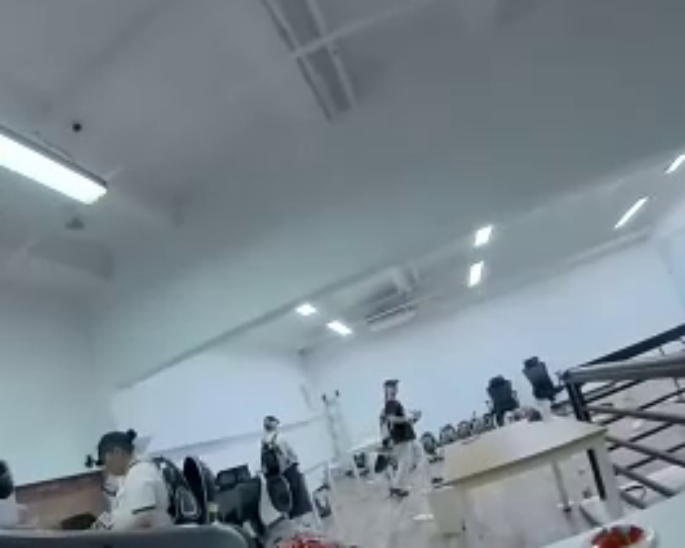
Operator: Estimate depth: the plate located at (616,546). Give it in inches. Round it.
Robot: about 21 inches
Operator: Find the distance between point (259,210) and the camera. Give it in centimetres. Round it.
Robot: about 318 centimetres
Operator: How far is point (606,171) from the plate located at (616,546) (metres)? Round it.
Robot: about 2.80 metres
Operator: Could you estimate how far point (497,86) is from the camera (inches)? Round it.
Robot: about 114 inches
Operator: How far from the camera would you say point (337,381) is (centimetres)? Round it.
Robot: about 569 centimetres
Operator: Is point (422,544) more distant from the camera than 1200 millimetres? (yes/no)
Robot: yes
